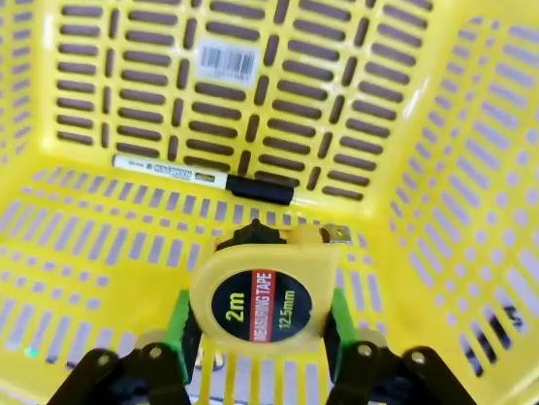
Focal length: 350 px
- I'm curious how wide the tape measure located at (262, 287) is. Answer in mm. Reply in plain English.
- The real-world width of the tape measure located at (262, 287) is close to 49mm.
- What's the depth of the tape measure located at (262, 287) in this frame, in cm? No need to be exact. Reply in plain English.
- The tape measure located at (262, 287) has a depth from the camera of 12cm.
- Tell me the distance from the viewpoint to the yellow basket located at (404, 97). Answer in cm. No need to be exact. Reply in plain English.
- The yellow basket located at (404, 97) appears at a camera distance of 23cm.
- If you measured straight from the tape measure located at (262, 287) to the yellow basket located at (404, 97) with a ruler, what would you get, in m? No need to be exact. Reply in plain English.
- Going straight from the tape measure located at (262, 287) to the yellow basket located at (404, 97) covers 0.18m.
